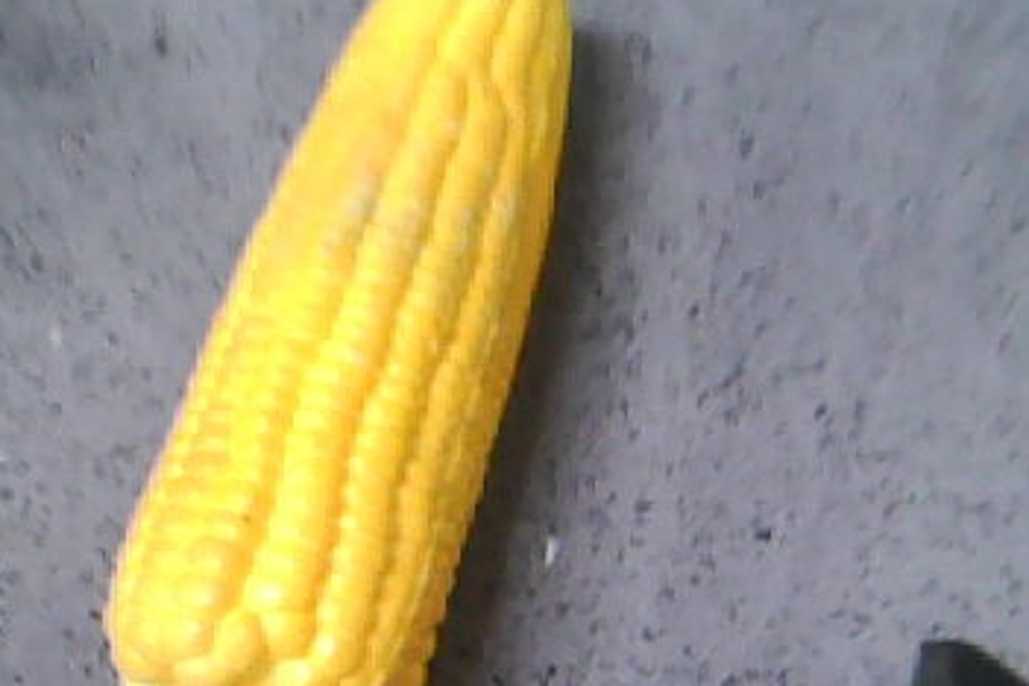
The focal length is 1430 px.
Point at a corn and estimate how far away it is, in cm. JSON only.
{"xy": [315, 482], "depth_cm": 20.0}
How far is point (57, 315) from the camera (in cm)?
27.9
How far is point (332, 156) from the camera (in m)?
0.233
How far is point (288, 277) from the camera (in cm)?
21.9
